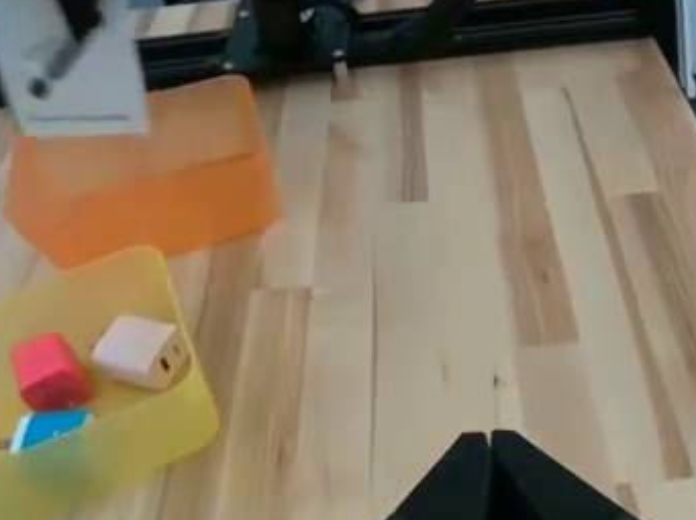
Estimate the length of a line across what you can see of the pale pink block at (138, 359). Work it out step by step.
Real size ≈ 4.4 cm
Endpoints: (132, 384), (149, 318)
Size in the image = √((149 - 132)² + (384 - 318)²) = 68 px
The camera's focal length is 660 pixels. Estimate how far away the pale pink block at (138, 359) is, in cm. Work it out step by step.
Distance from the camera = focal length · real size / size in the image = 660 · 4.4 / 68 = 42.7 cm
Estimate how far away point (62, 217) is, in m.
0.475
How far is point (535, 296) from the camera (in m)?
0.461
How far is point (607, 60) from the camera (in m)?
0.655
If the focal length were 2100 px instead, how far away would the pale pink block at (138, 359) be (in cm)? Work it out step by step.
Distance from the camera = focal length · real size / size in the image = 2100 · 4.4 / 68 = 135.9 cm
